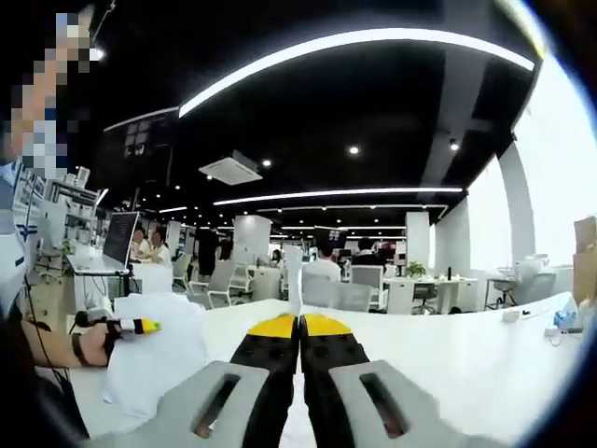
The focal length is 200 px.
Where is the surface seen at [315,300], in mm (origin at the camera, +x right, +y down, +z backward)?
(111, 479, -1230)

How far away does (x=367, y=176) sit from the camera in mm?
3913

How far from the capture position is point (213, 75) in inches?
66.49

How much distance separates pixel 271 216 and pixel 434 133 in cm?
460.2

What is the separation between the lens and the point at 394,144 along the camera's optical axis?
2680 millimetres

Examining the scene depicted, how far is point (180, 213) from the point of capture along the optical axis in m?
5.196

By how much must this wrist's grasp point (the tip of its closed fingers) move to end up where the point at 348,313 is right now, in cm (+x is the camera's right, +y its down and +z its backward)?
(26.4, 42.3, -87.1)

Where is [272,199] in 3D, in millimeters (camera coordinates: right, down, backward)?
(-699, -747, -5257)

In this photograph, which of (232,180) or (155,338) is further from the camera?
(232,180)

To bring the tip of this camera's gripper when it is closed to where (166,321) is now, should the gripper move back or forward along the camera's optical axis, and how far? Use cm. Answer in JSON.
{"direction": "forward", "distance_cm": 20.0}

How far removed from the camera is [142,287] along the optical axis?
5.016 feet

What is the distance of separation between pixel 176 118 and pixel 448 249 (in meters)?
6.236

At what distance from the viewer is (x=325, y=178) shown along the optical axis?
4258mm

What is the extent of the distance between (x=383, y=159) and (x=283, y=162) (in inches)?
75.51

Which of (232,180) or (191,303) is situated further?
(232,180)

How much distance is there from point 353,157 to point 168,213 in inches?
212.50

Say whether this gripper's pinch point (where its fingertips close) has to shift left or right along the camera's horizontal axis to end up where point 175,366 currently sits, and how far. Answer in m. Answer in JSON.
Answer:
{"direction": "left", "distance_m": 0.258}

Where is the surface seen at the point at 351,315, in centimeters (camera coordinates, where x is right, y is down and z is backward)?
(27.5, 46.6, -93.5)

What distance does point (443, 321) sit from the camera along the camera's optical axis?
68.1 cm

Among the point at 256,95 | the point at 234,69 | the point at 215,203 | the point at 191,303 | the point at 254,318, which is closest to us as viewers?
the point at 191,303

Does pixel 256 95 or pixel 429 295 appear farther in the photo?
pixel 429 295

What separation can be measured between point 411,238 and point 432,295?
244.2 cm

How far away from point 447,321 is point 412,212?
541.4 cm

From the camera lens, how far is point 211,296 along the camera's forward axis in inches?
87.55

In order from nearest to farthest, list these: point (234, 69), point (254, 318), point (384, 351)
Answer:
1. point (384, 351)
2. point (254, 318)
3. point (234, 69)

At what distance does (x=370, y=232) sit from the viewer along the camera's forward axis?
5.721 metres

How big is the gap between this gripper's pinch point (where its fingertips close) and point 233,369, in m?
0.075
